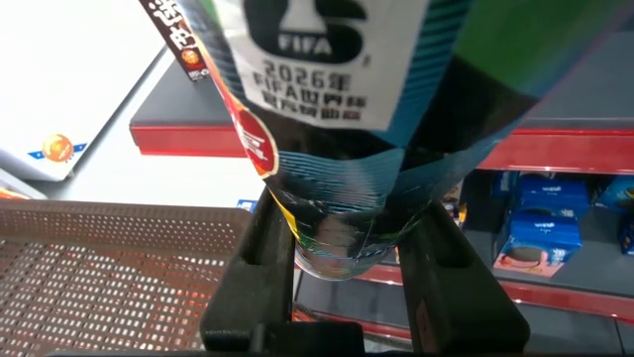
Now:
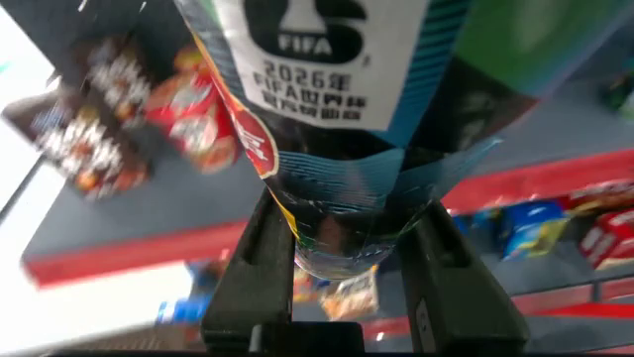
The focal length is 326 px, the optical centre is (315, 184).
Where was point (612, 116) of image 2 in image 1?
out of view
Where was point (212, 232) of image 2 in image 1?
hidden
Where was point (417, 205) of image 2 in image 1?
on the gripper
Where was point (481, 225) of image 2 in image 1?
[609, 208]
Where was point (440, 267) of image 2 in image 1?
on the gripper
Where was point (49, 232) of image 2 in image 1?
[153, 104]
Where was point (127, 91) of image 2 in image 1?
out of view
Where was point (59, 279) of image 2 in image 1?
[158, 150]
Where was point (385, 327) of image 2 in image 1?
hidden
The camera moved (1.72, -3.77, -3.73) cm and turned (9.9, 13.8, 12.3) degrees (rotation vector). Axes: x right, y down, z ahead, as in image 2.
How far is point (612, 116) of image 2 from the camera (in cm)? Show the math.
In image 1: out of view, so can't triangulate
Estimated depth ~ 38.4 cm
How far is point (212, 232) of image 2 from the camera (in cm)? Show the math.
In image 1: hidden, so can't triangulate
Estimated depth ~ 36.1 cm
